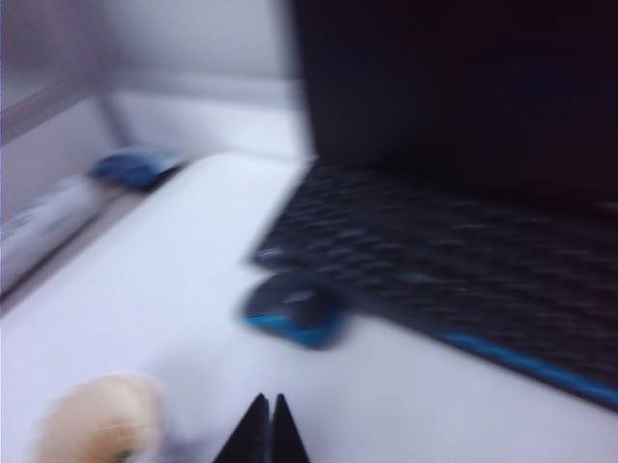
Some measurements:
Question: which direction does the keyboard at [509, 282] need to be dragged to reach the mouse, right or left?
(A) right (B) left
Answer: (B)

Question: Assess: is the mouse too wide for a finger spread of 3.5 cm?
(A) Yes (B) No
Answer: (A)

